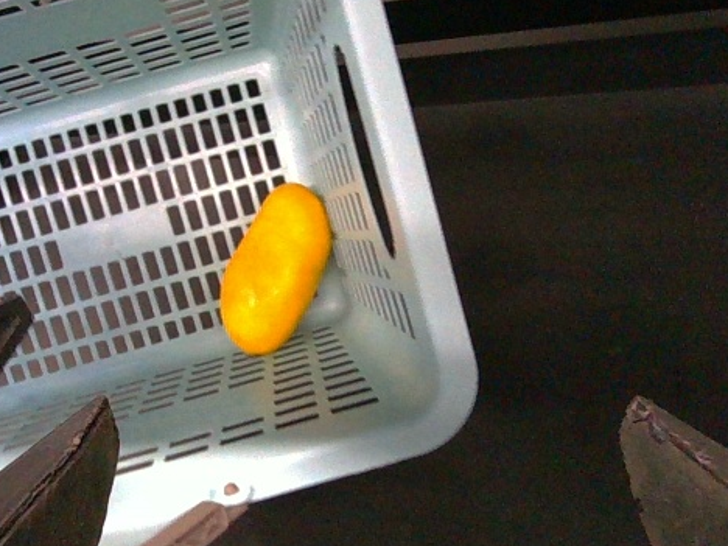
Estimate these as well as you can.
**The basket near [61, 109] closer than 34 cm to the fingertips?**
nope

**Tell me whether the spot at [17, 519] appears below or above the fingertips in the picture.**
below

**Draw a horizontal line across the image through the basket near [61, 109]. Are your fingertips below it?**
yep

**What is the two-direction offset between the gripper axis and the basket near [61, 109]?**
18.8 cm left and 5.5 cm down

